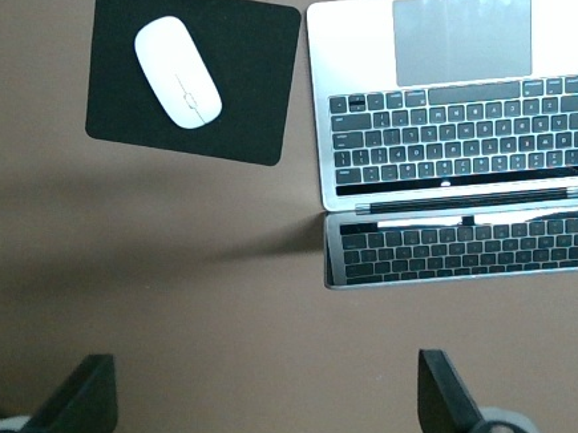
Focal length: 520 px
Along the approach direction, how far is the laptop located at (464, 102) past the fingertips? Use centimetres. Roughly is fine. Depth-wise, along the approach, the laptop located at (464, 102) lies in front of the fingers by 36 cm.
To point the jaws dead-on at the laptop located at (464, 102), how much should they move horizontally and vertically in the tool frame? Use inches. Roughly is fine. To center the laptop located at (464, 102) on the tool axis, the gripper moves 7 in right and 4 in up.
